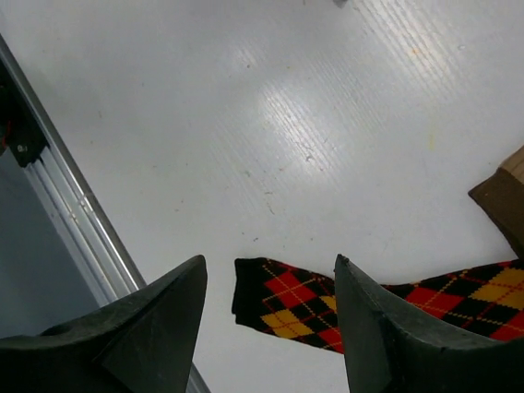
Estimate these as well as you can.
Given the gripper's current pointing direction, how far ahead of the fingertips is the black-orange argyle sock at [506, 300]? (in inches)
2 inches
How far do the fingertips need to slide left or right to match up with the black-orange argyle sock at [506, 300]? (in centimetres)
18 centimetres right
